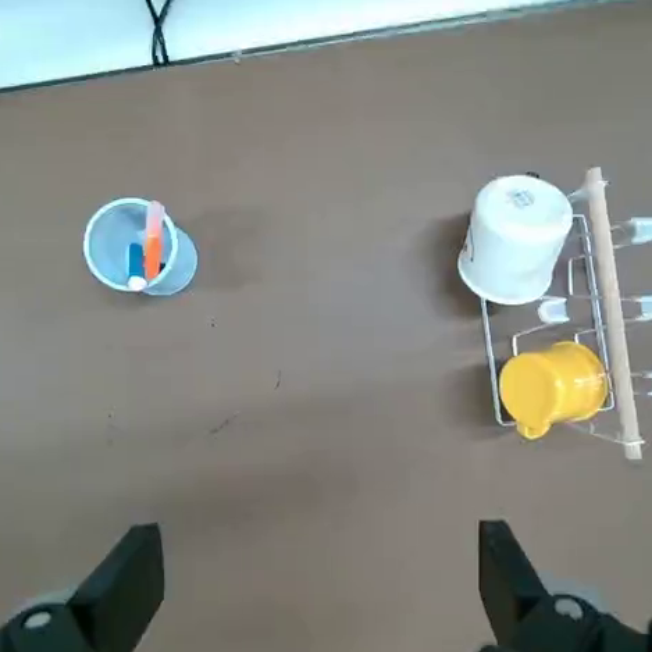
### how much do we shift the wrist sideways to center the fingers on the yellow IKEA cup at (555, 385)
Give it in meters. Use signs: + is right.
+0.180

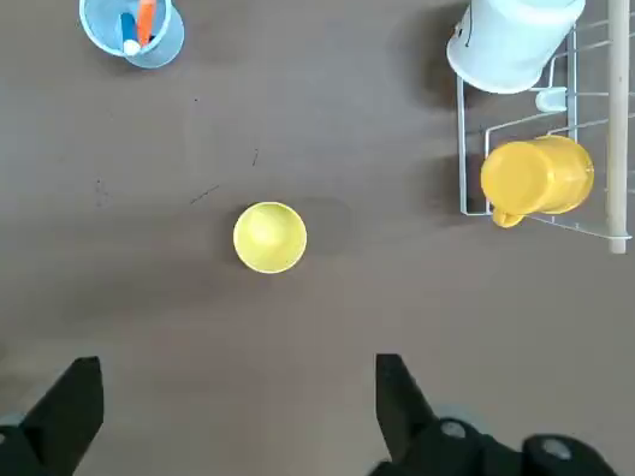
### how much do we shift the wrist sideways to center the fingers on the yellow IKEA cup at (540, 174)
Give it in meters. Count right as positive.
+0.241

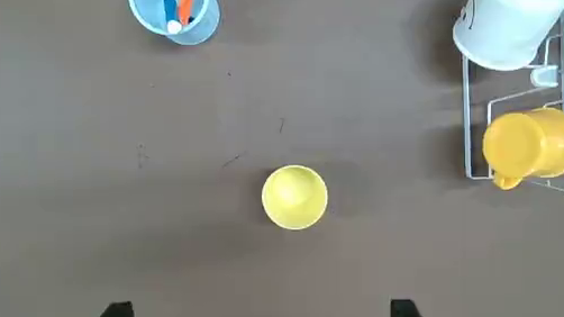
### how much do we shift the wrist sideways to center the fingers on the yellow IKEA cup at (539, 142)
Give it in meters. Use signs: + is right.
+0.249

